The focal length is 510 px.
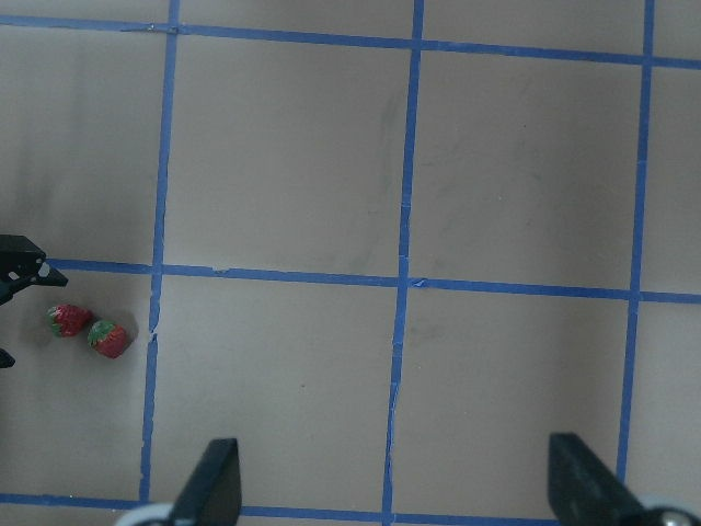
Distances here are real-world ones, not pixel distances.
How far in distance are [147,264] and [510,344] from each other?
371 mm

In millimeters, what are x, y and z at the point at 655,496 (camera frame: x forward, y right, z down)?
(513, 309, 236)

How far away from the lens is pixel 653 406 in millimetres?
515

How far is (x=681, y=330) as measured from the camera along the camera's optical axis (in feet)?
1.691

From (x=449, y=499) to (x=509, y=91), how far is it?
414mm

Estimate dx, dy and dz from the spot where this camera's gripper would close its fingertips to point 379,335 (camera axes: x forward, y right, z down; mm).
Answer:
(347, 15, 13)

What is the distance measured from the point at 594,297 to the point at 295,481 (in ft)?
1.156

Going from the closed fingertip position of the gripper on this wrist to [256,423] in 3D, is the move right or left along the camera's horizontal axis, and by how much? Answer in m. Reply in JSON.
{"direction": "left", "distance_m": 0.106}

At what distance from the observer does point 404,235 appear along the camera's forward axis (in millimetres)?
509

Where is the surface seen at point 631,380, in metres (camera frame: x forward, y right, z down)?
(0.514, 0.283, 0.117)

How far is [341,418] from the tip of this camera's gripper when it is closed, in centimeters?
36.0

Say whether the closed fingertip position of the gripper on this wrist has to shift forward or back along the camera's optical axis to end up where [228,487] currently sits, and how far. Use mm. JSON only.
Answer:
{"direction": "back", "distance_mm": 27}

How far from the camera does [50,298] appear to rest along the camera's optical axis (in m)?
0.499

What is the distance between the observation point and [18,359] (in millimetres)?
498

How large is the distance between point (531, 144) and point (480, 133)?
0.175 ft

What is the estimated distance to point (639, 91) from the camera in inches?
20.25

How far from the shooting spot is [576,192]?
51.3 centimetres

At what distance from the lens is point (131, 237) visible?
0.502m

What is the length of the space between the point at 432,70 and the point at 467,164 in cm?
10.1

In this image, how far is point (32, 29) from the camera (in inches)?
19.68

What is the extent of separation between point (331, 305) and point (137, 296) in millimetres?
191

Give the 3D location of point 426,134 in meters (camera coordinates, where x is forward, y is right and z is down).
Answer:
(0.509, 0.075, -0.131)
